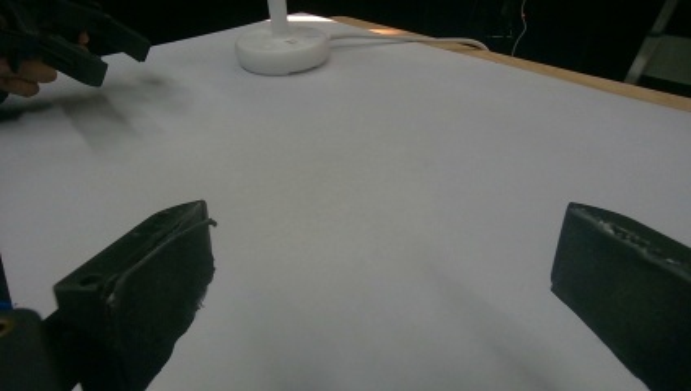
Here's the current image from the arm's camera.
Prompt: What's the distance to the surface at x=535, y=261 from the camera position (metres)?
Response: 0.198

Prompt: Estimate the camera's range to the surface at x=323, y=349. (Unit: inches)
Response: 6.4

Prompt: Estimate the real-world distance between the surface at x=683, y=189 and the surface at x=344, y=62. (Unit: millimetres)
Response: 355

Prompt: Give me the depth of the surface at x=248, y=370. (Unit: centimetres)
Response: 15.5

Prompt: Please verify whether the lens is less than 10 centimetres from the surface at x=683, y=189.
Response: Nope.

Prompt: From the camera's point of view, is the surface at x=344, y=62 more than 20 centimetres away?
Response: Yep.

